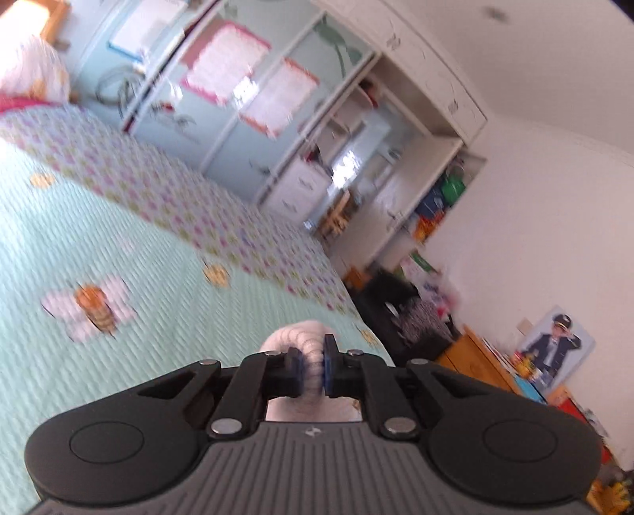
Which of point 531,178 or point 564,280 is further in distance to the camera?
point 531,178

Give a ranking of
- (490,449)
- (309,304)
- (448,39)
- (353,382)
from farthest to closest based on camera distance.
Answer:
1. (448,39)
2. (309,304)
3. (353,382)
4. (490,449)

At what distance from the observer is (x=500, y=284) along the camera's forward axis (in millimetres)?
1768

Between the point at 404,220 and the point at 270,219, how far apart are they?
1.567 m

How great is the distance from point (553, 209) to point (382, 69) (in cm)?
191.0

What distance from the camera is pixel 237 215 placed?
1261mm

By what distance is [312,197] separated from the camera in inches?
98.24

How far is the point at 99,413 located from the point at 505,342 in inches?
79.73

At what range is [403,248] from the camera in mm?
2763

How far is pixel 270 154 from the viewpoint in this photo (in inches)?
89.21

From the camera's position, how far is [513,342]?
4.946 ft

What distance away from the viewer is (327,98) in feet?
6.983

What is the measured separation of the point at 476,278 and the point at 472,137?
158.4 centimetres

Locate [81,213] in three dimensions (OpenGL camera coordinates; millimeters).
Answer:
(-560, 132, -543)

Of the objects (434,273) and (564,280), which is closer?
(564,280)

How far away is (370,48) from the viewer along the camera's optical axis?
1.947m

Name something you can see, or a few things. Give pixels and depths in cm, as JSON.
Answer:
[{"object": "bed", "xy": [119, 246], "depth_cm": 56.9}, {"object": "wardrobe", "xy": [246, 103], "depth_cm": 198.9}]

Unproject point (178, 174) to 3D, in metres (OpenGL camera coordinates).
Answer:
(-0.610, 0.423, -1.192)
